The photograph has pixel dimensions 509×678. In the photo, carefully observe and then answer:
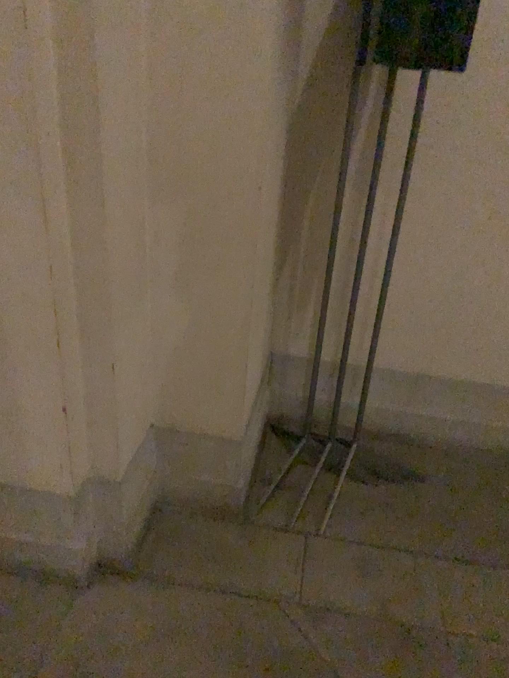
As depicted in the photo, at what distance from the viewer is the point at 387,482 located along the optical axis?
2143 millimetres

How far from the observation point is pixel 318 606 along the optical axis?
5.43 feet

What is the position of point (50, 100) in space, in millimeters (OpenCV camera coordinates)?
(-396, -451, 1096)

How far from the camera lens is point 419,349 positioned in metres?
2.18

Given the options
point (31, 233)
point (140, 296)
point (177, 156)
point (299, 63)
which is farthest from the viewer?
point (299, 63)

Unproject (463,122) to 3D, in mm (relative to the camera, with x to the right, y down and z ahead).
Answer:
(673, -672, 1796)

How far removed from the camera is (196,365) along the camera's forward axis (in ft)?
5.50

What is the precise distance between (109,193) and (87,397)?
502 mm

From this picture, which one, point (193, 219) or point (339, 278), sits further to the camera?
point (339, 278)

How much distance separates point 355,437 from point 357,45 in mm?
1338

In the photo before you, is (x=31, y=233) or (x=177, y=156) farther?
(x=177, y=156)

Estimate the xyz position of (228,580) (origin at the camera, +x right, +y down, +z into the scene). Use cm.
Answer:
(-8, 76, 172)

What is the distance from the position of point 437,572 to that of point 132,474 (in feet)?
3.34

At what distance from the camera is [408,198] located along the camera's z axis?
1.93m

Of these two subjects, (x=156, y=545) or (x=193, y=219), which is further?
(x=156, y=545)

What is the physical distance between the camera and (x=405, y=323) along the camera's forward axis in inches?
84.4

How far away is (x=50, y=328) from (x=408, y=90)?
1.34 m

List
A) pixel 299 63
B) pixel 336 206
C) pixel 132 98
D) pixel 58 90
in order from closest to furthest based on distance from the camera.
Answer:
pixel 58 90 → pixel 132 98 → pixel 299 63 → pixel 336 206

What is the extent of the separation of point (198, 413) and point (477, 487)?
3.84 feet

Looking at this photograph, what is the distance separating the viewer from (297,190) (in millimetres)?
1984

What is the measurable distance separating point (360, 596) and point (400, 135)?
146 centimetres

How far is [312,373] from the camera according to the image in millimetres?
2154

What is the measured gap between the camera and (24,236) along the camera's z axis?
1.19m
